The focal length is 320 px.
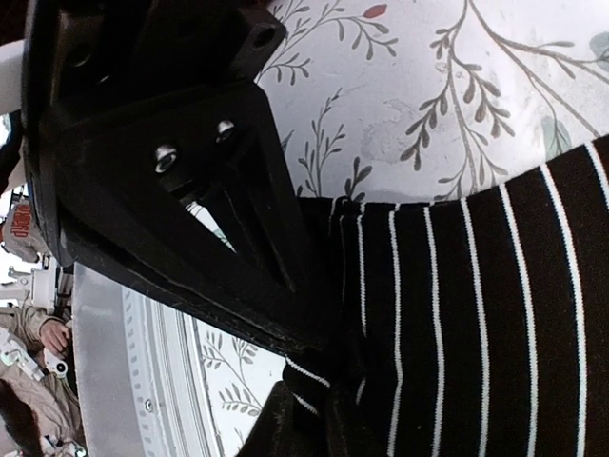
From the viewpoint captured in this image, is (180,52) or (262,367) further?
(262,367)

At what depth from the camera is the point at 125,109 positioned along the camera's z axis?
0.180 ft

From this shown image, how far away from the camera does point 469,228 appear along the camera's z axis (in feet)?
0.24

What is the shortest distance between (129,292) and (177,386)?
0.354 ft

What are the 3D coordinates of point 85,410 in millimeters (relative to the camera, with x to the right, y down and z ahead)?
(-373, 312, 398)

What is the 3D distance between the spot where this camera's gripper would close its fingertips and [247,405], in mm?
49

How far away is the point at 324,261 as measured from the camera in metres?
0.10

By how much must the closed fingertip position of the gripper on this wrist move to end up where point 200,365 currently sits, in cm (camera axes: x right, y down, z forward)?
(-5.7, 2.1, 6.1)

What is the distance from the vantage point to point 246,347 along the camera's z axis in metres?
0.13

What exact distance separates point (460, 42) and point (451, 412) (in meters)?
0.11

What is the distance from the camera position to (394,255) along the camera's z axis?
0.09 meters

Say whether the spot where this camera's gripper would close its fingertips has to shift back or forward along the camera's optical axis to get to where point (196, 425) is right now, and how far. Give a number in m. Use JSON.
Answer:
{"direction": "forward", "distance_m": 0.058}

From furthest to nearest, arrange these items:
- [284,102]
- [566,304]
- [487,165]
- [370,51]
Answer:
[284,102], [370,51], [487,165], [566,304]

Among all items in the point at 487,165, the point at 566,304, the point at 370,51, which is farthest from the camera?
the point at 370,51

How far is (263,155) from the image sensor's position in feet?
0.29

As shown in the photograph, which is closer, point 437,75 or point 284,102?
point 437,75

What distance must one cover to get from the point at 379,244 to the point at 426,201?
0.060ft

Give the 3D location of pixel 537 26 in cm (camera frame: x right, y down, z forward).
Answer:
(6.9, -5.9, 6.6)

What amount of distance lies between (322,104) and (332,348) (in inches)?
3.55

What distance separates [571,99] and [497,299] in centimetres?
5.6

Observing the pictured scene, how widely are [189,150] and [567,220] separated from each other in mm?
87

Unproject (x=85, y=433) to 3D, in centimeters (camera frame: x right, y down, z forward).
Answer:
(-40.1, 37.6, 41.0)

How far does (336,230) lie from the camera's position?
102 mm

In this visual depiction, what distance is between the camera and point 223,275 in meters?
0.07

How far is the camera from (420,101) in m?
0.09

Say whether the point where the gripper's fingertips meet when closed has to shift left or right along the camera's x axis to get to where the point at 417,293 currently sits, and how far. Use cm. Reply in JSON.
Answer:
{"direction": "right", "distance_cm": 2.7}

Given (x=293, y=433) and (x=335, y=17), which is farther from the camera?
(x=335, y=17)
